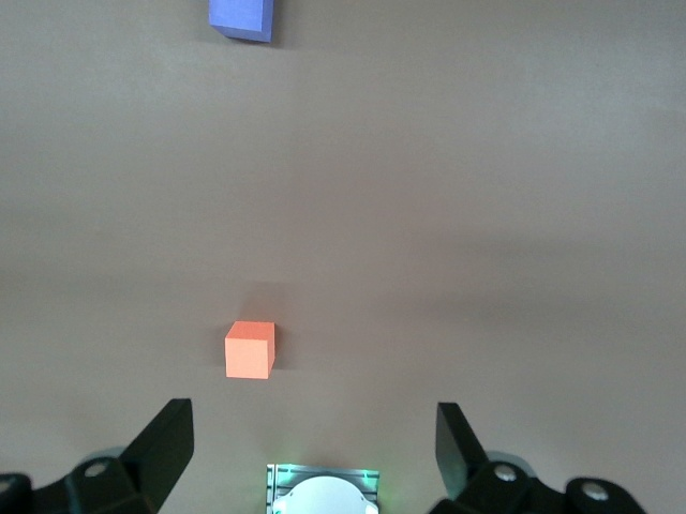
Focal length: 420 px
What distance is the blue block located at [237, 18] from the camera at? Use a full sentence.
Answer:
The blue block located at [237, 18] has a depth from the camera of 46.2 cm.
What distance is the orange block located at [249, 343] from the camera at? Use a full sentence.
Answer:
The orange block located at [249, 343] has a depth from the camera of 58.6 cm.
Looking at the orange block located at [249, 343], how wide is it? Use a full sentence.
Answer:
A gripper closing on the orange block located at [249, 343] needs an opening of about 7.0 cm.
